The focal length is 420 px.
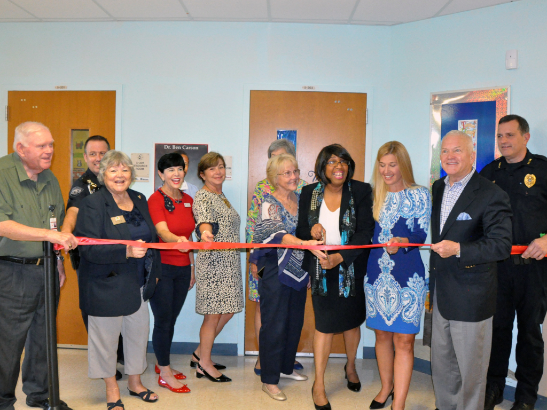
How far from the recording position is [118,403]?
309cm

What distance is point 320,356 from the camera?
312 cm

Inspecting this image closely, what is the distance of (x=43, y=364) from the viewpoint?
10.1 feet

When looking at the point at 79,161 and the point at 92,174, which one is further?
the point at 79,161

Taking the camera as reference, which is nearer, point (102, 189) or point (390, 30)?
point (102, 189)

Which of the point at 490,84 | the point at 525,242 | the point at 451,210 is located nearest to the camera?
the point at 451,210

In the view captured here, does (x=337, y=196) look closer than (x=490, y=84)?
Yes

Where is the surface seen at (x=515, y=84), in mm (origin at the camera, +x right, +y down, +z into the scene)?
(2155, -1072, 3707)

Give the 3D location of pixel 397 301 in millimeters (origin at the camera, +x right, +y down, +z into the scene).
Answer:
(851, 667, 2867)

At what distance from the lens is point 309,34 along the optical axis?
437 cm

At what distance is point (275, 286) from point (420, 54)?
2796 mm

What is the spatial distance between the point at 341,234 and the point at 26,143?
2.22 metres

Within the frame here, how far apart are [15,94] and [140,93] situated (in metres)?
1.37

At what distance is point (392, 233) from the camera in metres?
2.92

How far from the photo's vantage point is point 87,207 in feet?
9.46

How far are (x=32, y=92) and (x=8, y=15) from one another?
2.55 feet

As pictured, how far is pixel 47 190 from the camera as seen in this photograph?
300 centimetres

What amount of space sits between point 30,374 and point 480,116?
4388 millimetres

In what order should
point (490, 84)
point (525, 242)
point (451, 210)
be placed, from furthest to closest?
point (490, 84), point (525, 242), point (451, 210)

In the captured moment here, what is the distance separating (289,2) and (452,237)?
8.53 feet

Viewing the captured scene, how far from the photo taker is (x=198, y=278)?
3.61 meters

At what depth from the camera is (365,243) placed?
9.73ft

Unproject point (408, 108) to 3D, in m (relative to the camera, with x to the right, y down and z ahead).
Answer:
(1.39, -1.00, 4.28)
